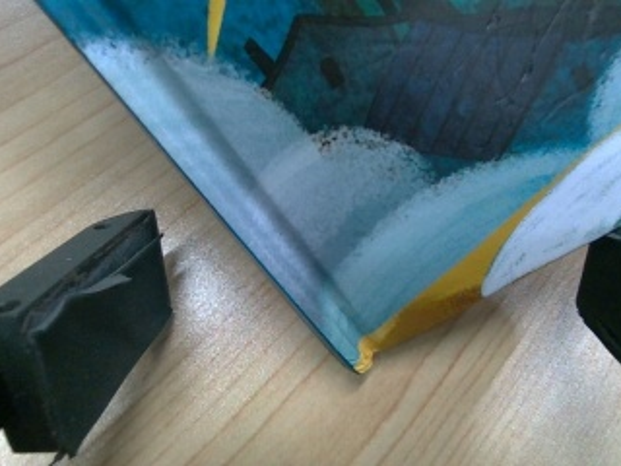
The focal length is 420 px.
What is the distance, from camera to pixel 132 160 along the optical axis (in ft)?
0.36

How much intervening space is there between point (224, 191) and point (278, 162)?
0.041 feet

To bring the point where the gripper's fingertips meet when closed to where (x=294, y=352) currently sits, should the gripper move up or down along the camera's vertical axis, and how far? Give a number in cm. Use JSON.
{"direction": "down", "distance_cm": 2.5}

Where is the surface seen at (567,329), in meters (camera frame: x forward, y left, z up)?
(0.101, -0.065, -0.024)

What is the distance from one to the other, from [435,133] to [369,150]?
1.3 centimetres

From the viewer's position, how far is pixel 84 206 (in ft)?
0.34

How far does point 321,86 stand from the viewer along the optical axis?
0.07 m

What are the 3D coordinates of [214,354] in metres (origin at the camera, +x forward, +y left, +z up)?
(0.095, 0.021, -0.027)

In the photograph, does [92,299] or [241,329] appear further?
[241,329]

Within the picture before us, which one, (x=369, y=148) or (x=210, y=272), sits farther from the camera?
(x=210, y=272)

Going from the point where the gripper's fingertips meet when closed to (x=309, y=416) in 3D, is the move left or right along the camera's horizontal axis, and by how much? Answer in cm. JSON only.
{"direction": "left", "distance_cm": 1.9}

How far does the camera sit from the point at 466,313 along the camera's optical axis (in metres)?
0.10

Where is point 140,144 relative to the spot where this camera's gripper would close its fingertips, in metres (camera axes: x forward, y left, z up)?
(0.001, 0.062, 0.025)

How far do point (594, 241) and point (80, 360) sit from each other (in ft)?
0.29

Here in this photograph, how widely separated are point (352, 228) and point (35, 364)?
5.6cm

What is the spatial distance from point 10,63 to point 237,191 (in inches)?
3.17

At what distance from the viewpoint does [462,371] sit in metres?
0.10

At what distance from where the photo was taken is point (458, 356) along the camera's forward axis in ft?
0.32

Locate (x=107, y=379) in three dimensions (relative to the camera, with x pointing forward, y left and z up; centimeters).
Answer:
(6.9, 3.2, -2.3)

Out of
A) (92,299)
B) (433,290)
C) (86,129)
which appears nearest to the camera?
(92,299)

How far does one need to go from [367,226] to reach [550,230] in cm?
3.6

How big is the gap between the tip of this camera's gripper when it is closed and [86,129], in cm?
8.1

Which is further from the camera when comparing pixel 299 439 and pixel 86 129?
pixel 86 129

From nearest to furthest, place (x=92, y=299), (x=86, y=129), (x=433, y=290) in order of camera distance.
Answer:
(x=92, y=299) < (x=433, y=290) < (x=86, y=129)

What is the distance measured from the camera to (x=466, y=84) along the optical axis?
0.07m

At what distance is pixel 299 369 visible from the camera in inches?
3.73

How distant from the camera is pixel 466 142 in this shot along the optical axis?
0.07 metres
